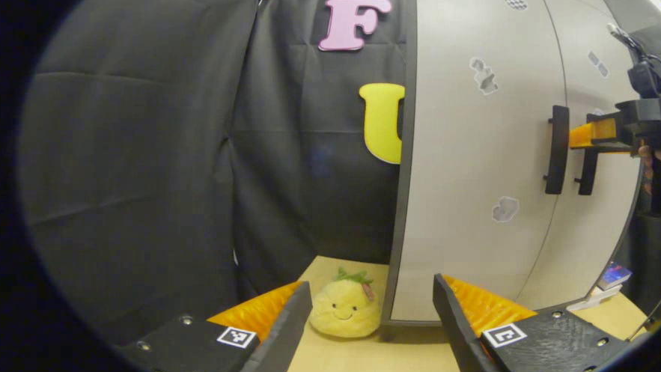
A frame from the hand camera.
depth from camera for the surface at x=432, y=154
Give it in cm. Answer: about 31.5 centimetres
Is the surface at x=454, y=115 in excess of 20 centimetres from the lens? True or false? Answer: true
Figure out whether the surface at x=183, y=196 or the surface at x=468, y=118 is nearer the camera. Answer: the surface at x=468, y=118
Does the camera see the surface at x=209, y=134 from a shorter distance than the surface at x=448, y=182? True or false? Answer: false
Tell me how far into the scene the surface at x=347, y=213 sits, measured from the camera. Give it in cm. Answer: about 87.7 centimetres
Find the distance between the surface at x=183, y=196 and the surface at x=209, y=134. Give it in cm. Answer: about 26.4 centimetres
